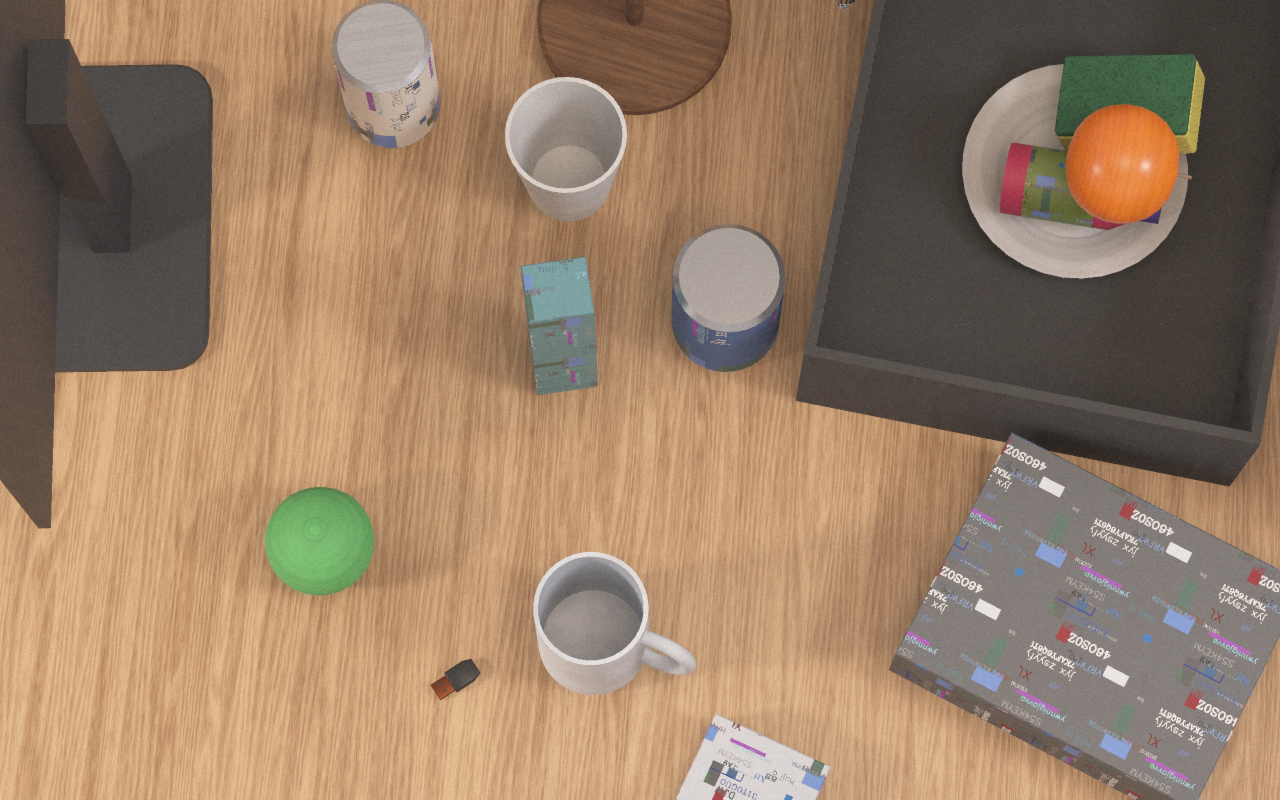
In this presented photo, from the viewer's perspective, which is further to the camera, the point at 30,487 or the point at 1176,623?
the point at 1176,623

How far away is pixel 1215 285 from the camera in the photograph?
7.757 ft

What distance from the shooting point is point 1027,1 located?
241.7cm

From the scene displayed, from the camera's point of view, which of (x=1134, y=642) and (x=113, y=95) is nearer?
(x=1134, y=642)

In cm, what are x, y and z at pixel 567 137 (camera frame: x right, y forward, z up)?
(-5.0, 237.7, 18.2)

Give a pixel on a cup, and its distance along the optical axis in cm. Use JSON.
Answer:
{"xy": [566, 145], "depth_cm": 238.8}

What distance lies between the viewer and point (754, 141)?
239.4 cm

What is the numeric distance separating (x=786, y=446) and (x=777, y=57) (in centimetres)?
28.1

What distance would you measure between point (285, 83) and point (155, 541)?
33.7cm

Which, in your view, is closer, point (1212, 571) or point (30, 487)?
point (30, 487)

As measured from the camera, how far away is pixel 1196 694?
2233 mm

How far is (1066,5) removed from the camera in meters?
2.416

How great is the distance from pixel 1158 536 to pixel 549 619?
408mm

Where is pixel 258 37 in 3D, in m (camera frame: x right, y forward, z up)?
(-0.268, 2.413, 0.255)

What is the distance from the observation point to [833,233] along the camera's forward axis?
2.252m

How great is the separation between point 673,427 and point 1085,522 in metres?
0.289

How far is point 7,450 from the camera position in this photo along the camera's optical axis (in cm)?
203.1

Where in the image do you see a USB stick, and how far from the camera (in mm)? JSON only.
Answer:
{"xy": [456, 678], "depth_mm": 2291}

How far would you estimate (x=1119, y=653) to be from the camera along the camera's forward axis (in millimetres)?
2240
